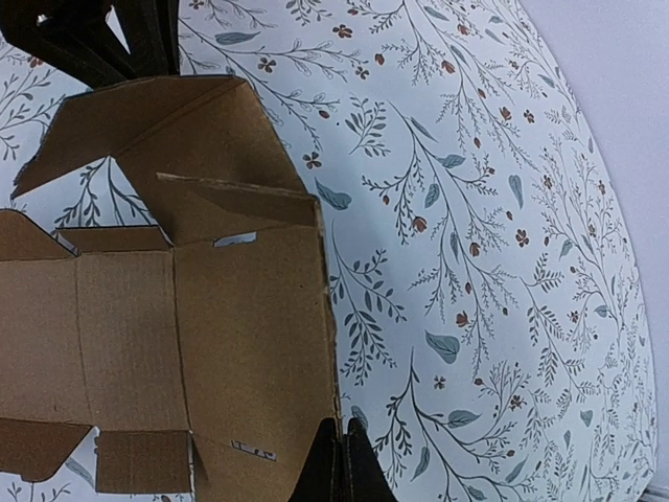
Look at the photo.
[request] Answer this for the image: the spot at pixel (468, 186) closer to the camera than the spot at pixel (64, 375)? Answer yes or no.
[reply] No.
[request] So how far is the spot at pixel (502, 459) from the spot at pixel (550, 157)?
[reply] Approximately 0.300 m.
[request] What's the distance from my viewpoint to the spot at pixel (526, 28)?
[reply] Approximately 0.369 m.
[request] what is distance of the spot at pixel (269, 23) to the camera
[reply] Approximately 0.242 m.
